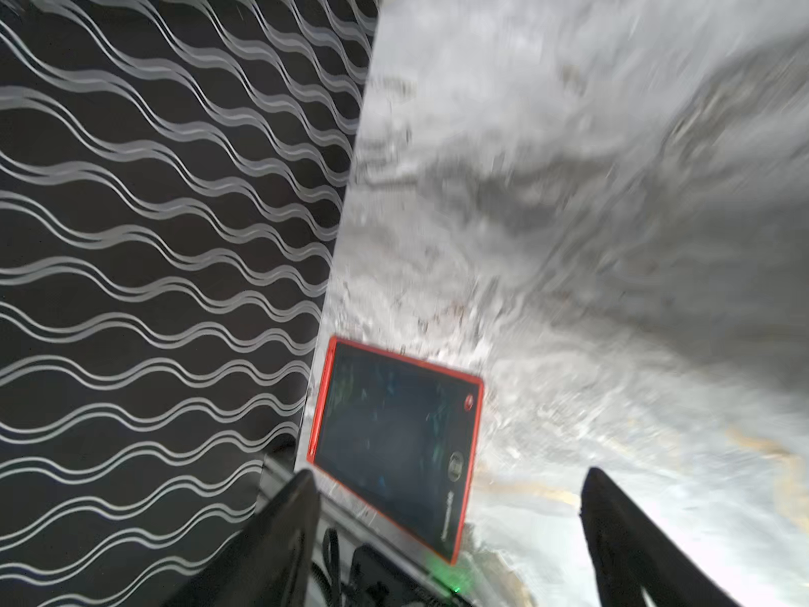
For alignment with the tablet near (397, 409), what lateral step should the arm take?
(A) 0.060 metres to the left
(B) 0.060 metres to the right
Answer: (A)
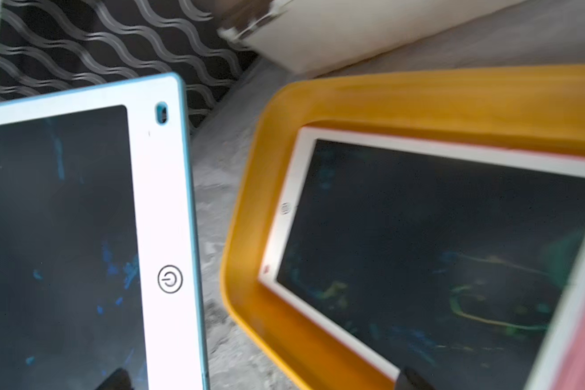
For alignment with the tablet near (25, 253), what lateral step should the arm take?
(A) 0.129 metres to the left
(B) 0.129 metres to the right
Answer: (A)
